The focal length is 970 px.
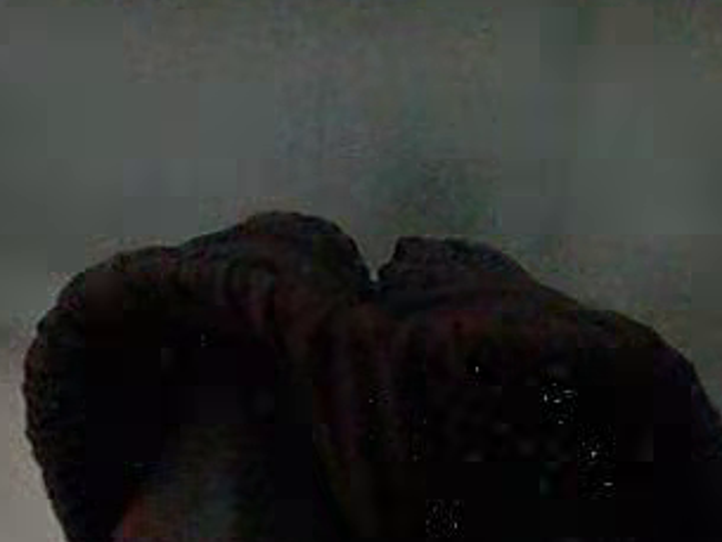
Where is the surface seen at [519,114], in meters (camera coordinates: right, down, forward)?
(0.093, -0.093, 0.580)

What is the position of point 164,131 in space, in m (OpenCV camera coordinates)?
(-0.127, -0.090, 0.611)

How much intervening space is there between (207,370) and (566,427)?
0.98 inches

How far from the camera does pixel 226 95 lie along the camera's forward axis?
23.93 inches

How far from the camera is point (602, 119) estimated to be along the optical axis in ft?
1.886

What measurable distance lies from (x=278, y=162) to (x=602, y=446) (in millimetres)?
544

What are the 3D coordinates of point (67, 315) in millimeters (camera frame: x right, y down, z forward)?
(-22, 3, 69)

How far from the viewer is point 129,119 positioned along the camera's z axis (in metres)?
0.615

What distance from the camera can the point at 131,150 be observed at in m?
0.615

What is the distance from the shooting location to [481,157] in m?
0.576

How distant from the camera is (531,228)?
0.578 m

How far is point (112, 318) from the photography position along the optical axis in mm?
68

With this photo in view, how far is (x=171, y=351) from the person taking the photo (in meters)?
0.069

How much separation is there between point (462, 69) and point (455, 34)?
3.5cm

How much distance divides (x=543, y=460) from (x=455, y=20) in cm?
59.7

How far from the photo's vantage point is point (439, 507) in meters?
0.060
